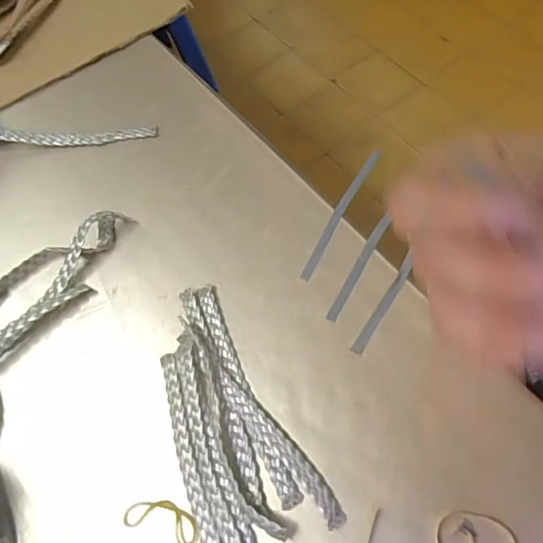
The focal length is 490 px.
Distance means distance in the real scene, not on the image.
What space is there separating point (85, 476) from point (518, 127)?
4.602 feet

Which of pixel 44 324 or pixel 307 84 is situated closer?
pixel 44 324

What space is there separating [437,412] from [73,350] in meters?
0.286

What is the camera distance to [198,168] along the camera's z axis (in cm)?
47.2

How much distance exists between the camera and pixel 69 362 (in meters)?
0.424

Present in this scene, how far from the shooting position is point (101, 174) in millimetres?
477

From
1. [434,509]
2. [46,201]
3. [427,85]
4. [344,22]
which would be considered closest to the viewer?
[434,509]

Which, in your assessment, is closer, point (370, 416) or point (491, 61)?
point (370, 416)

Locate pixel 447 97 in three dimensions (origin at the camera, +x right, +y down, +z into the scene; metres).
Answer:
(0.508, -0.504, 1.316)

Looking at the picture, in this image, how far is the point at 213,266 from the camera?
427 mm

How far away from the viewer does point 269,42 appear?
1.513m

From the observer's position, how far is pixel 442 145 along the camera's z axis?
1.248m

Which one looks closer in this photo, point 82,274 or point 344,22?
point 82,274

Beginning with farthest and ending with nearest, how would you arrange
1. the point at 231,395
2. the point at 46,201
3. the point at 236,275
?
the point at 46,201, the point at 236,275, the point at 231,395

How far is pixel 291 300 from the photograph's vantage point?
0.406 m

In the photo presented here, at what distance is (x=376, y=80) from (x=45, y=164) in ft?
3.708

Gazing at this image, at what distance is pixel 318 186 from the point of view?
4.252 ft

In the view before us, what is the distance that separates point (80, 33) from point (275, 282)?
409 millimetres

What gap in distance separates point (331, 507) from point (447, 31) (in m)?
1.482

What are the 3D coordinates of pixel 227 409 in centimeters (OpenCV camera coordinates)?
(-2.9, 9.8, 37.9)

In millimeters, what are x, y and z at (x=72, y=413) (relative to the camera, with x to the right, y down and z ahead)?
(-146, 104, 410)

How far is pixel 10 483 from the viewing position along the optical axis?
38.9 cm

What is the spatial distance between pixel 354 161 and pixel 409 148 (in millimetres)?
154
